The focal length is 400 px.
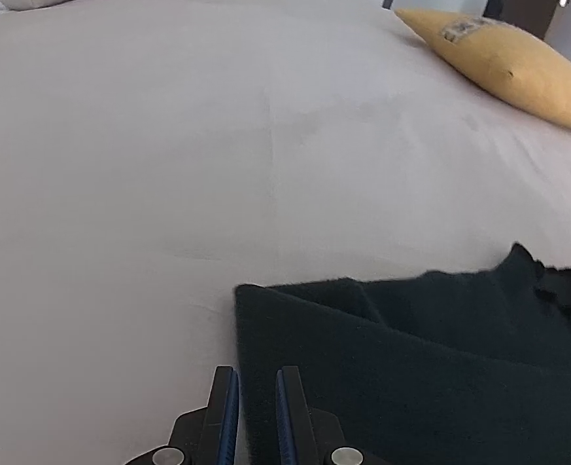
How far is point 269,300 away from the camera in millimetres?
200

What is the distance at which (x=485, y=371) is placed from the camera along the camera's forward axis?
7.55 inches

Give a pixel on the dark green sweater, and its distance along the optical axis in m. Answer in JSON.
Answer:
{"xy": [496, 390], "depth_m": 0.183}

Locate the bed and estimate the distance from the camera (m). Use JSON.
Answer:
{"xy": [71, 181], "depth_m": 0.254}

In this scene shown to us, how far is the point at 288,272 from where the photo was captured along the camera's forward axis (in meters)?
0.23

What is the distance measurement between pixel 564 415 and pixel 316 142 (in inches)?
11.30

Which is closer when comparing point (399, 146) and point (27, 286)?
point (27, 286)

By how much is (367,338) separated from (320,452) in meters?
0.12

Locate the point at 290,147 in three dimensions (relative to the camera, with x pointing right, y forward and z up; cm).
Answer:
(0.4, 33.7, 7.2)

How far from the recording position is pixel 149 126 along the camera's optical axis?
1.055 ft

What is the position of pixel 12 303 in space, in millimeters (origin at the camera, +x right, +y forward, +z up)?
(-143, 176, -34)

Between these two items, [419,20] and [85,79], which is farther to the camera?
[419,20]

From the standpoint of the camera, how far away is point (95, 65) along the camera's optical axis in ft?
1.34

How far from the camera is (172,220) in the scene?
9.69 inches

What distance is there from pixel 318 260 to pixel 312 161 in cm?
11.0

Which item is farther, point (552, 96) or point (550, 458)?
point (552, 96)

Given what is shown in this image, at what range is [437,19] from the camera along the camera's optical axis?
2.390 ft

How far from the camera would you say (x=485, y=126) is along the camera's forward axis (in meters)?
0.52

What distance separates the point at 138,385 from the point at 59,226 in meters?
0.12
